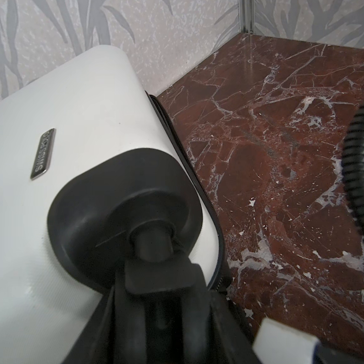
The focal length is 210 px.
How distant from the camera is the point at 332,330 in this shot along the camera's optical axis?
237 mm

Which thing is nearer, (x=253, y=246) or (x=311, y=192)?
(x=253, y=246)

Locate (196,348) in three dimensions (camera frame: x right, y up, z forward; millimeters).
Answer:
(4, -49, 68)

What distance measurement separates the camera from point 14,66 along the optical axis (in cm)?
40.9

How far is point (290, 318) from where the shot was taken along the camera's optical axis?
0.25 m

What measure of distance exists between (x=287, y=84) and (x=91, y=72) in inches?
16.41

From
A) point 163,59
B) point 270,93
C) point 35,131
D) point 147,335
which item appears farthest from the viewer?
point 163,59

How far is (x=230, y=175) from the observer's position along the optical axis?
0.38 metres

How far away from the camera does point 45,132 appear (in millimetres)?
177

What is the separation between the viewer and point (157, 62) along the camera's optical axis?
1.958 feet

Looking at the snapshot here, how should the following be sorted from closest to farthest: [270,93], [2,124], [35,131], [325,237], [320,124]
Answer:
[35,131]
[2,124]
[325,237]
[320,124]
[270,93]

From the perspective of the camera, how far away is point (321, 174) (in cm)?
34.0

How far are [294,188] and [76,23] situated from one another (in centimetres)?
52.5

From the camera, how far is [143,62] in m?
0.57

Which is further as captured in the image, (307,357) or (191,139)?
(191,139)

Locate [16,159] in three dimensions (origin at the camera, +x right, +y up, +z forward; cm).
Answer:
(-13.8, 1.8, 16.5)

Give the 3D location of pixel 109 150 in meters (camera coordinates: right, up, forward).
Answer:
(-0.048, 0.020, 0.137)

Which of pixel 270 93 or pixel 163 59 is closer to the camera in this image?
pixel 270 93

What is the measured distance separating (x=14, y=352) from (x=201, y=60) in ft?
2.29

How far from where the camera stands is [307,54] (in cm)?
51.6

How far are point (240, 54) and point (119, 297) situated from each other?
0.66m

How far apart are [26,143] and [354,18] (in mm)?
702

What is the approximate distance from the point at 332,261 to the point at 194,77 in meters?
0.51
